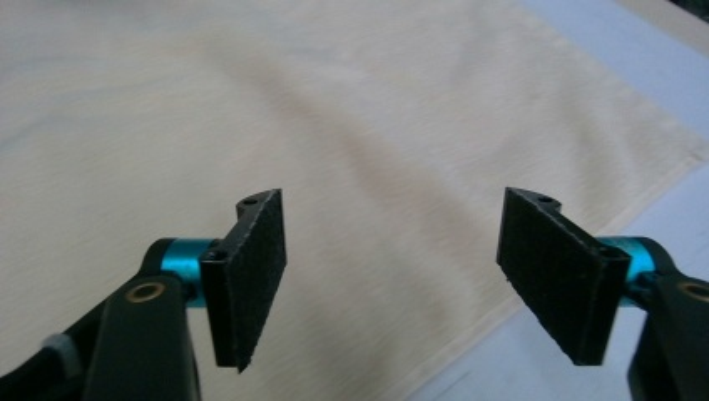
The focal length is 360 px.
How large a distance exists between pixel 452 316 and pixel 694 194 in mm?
151

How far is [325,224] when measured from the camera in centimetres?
17.2

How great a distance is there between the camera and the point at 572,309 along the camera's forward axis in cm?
7.4

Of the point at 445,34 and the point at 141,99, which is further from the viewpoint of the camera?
the point at 445,34

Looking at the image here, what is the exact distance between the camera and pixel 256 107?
208 millimetres

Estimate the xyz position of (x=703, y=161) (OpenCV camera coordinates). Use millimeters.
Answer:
(193, -22, 200)

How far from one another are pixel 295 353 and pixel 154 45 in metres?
0.214

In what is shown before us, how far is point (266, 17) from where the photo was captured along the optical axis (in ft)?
0.826

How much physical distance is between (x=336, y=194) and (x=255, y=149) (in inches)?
2.04

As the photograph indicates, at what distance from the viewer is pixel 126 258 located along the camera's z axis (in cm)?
16.2

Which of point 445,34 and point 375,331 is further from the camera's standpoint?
point 445,34

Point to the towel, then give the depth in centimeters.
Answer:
(249, 101), 21.1 centimeters

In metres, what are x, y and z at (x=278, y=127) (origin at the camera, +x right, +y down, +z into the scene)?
(-0.042, -0.040, 0.201)

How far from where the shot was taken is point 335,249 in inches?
6.55

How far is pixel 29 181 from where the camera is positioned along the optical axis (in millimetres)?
181

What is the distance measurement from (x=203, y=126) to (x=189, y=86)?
0.114ft

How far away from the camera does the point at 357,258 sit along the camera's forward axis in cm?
16.5

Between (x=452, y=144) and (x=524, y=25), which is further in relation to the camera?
(x=524, y=25)
